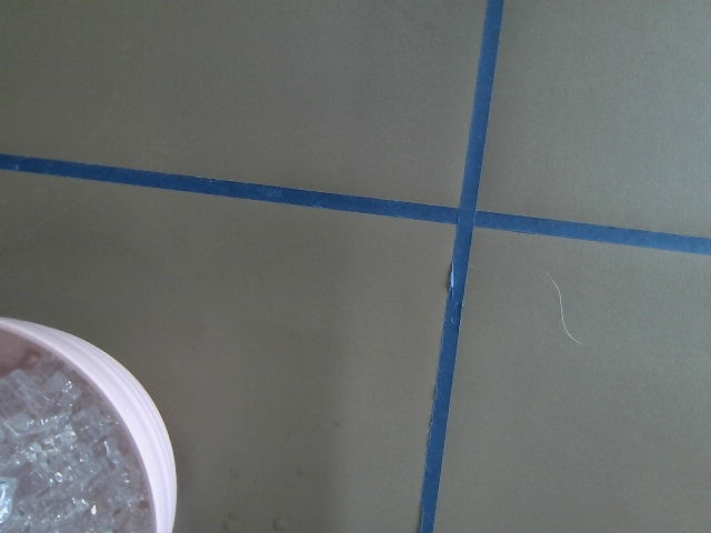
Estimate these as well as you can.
Question: How far into the scene is point (533, 223), counting from the camera? A rough figure will do.
Answer: about 32 centimetres

Question: How far into the scene is point (38, 212), counting from the camera? A rough figure will do.
Answer: about 33 centimetres

Question: How far into the scene is point (621, 381), counting from the camera? A rough figure will do.
Answer: about 32 centimetres

Question: How far into the scene is point (638, 142), counting from the camera? A rough figure will do.
Answer: about 32 centimetres

Question: How far into the scene is point (557, 384), counting from the camera? A rough figure will do.
Answer: about 32 centimetres

Question: How far into the scene is point (172, 109), counting from the camera? A rough figure will do.
Answer: about 33 centimetres

Question: camera to point (81, 163) distance pls
A rough figure will do.
Answer: about 33 centimetres

